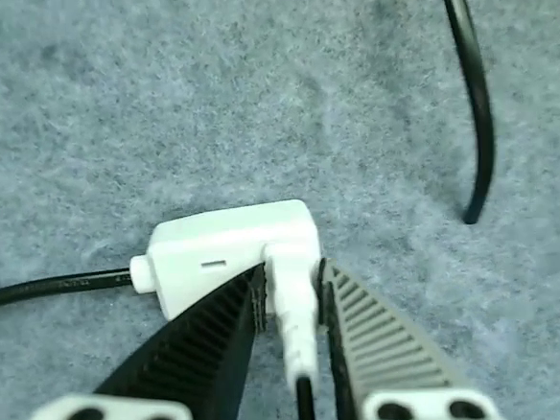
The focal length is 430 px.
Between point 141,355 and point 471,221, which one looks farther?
point 471,221

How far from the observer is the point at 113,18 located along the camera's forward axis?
11.6cm

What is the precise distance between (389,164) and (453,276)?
0.05 meters

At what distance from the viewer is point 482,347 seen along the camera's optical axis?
0.507 ft

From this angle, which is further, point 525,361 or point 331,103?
point 525,361

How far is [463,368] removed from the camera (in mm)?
157

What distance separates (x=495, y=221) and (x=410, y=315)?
0.137 feet

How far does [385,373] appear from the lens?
8.5 cm

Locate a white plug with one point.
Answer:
[292, 313]

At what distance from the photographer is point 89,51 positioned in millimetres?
119

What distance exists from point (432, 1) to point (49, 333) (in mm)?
155

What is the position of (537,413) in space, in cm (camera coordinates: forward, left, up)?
(16.5, -10.0, -7.9)

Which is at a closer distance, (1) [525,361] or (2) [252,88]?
(2) [252,88]

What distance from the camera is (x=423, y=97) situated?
0.13m

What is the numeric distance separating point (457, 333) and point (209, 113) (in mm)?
113

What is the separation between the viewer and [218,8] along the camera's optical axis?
0.383 feet

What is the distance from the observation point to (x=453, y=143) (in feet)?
0.43

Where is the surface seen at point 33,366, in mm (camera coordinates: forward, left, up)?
(149, 83, -53)

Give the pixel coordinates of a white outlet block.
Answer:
(224,253)
